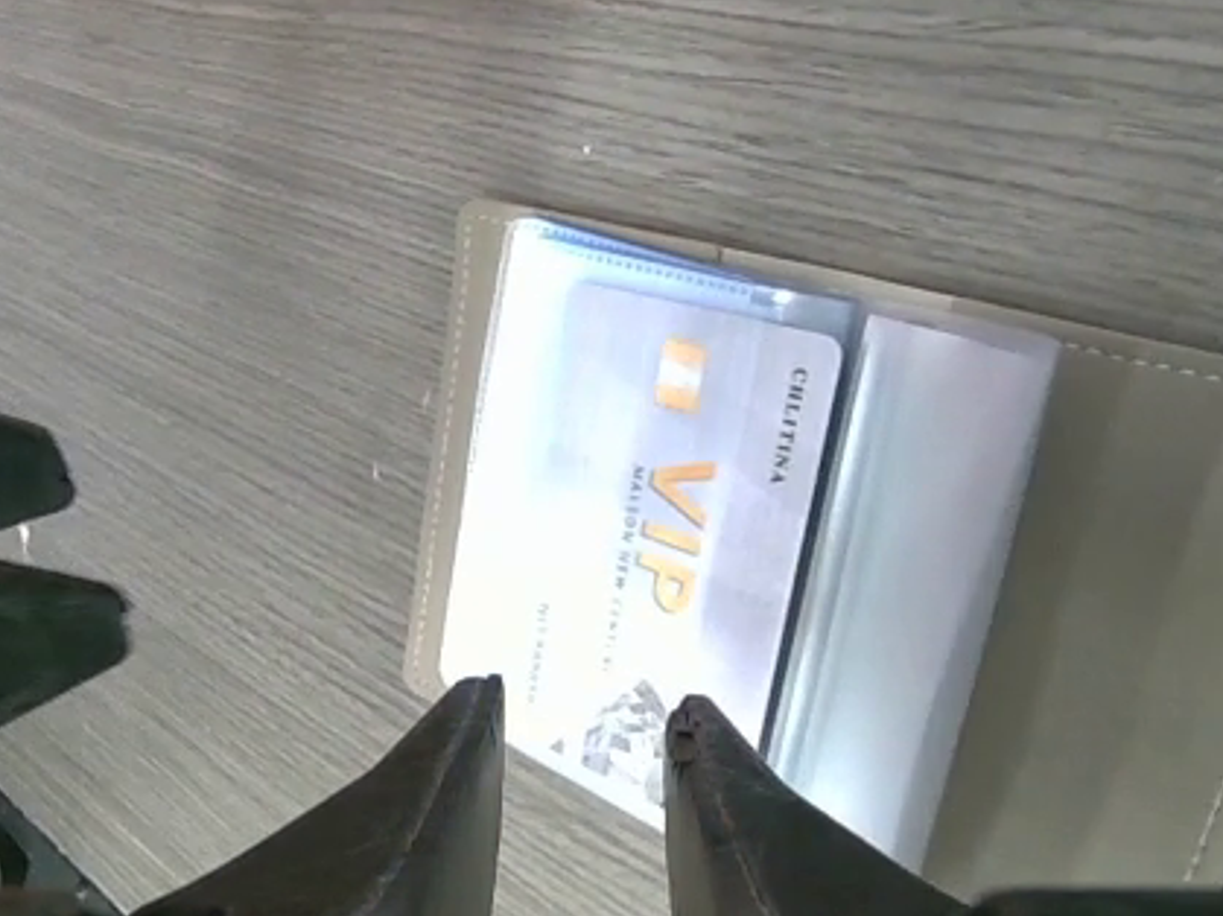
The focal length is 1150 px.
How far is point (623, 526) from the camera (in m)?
0.20
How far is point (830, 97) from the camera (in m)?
0.18
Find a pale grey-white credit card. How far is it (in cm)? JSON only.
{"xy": [637, 511], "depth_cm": 19.8}
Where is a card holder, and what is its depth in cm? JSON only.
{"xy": [1209, 488], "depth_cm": 15.3}
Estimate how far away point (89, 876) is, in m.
0.36
